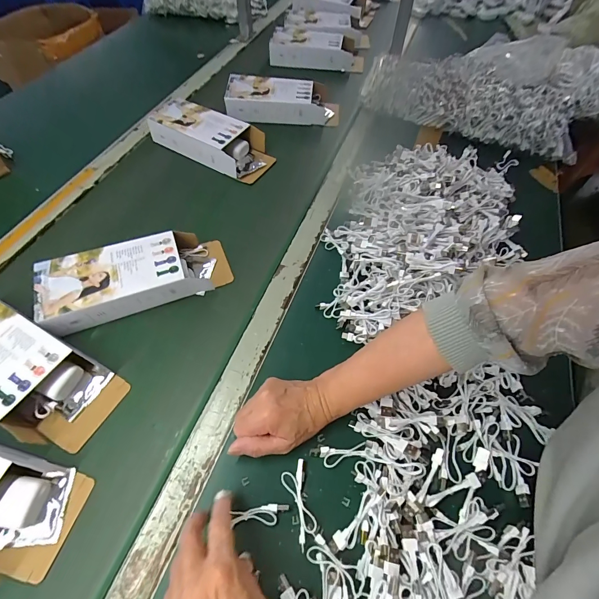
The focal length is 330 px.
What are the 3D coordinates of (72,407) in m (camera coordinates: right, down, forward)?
(-0.284, 0.135, 0.406)

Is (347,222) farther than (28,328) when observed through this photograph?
Yes

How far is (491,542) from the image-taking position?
330 millimetres

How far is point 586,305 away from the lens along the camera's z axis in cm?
21.1

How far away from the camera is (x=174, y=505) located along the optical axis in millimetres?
351

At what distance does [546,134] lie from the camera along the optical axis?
641 millimetres

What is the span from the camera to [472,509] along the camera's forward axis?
34.4 centimetres

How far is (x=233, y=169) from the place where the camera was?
0.615m

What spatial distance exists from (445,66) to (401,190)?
1.155 ft

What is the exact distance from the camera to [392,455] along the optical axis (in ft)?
1.192

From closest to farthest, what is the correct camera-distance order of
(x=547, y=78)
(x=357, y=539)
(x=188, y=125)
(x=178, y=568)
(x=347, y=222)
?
(x=178, y=568), (x=357, y=539), (x=347, y=222), (x=188, y=125), (x=547, y=78)

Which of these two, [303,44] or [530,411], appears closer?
[530,411]

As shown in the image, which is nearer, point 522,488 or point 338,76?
point 522,488

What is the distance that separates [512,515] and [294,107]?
76.4cm

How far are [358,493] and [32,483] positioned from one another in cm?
34.5

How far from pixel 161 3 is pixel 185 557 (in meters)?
1.415

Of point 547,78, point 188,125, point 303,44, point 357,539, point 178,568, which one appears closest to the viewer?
point 178,568

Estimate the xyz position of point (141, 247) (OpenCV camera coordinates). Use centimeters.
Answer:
(-23.0, -7.6, 47.4)

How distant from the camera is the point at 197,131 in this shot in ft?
2.056

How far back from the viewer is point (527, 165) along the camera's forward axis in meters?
0.675

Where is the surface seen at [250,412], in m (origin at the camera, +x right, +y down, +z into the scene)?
(-0.054, 0.123, 0.355)

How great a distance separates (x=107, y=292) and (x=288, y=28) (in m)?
0.890
